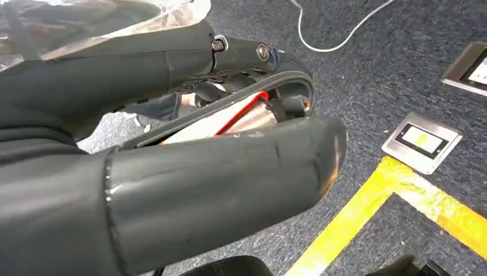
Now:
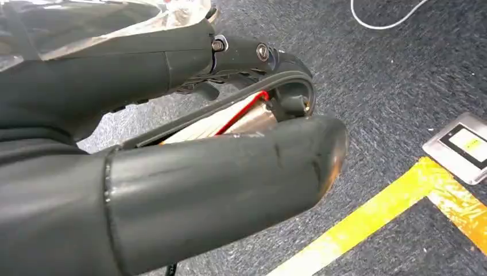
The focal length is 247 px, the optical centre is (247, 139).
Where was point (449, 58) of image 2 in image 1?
[388, 69]
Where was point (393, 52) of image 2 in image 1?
[342, 69]
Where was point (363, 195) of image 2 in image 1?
[339, 202]
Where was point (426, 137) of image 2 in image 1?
[383, 138]
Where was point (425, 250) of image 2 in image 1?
[403, 242]
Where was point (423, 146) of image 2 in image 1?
[382, 147]
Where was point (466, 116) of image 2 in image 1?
[411, 115]
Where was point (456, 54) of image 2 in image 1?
[393, 65]
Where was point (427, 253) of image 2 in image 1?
[405, 245]
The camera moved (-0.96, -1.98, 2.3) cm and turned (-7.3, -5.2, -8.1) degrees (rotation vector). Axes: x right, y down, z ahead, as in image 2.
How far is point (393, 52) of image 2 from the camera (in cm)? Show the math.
In image 1: (342, 69)
Lens distortion: small
With the camera's turn undone = (342, 69) rotated by (7.3, 5.2, 8.1) degrees = (386, 47)
Disparity in x = 386 - 393 = -7 px, too small to triangulate
Depth ≈ 68.8 cm
